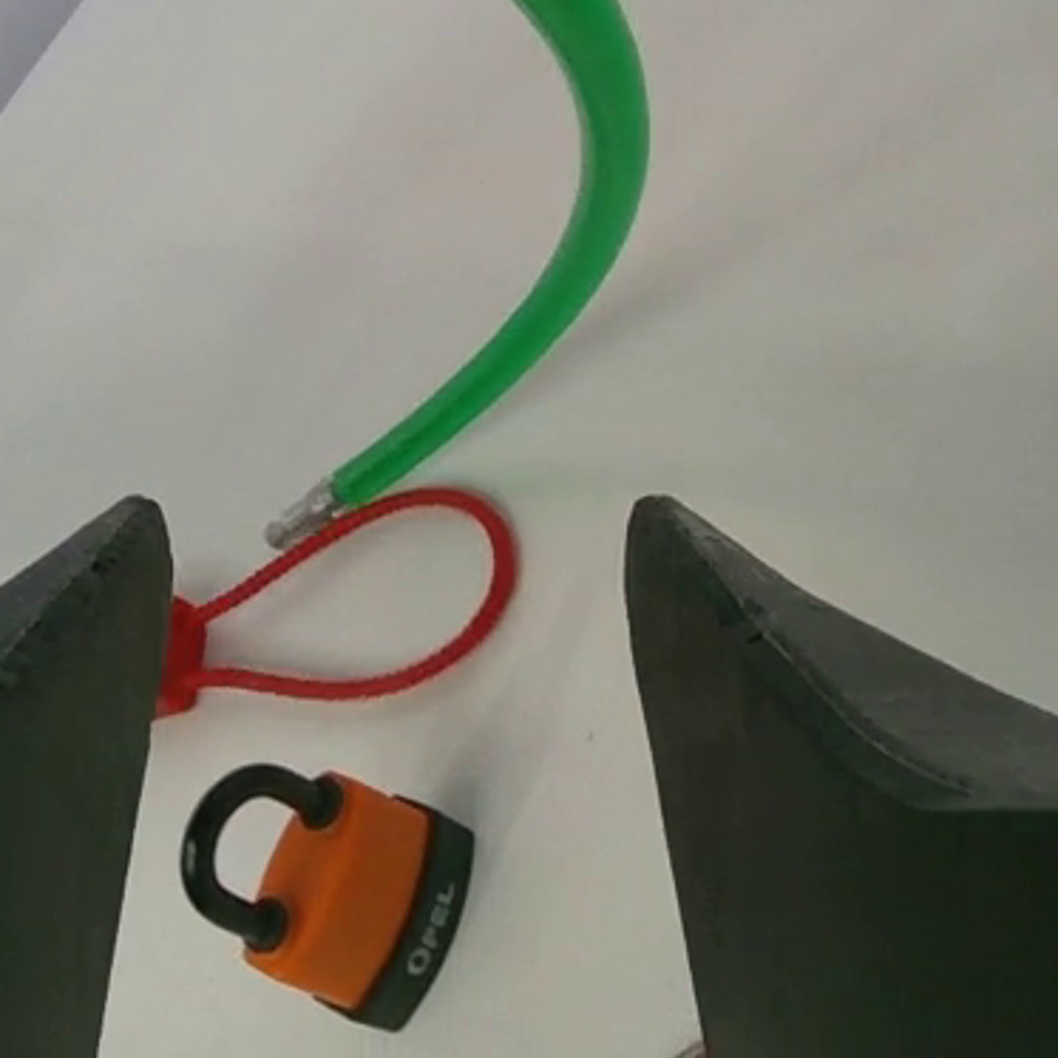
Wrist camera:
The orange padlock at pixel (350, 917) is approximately 4 cm in width.
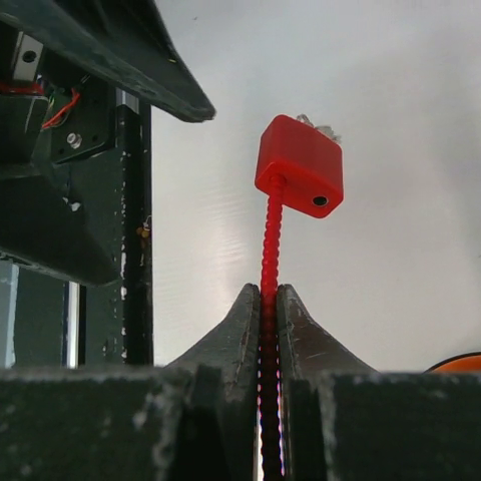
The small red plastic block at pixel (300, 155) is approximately 3 cm in width.
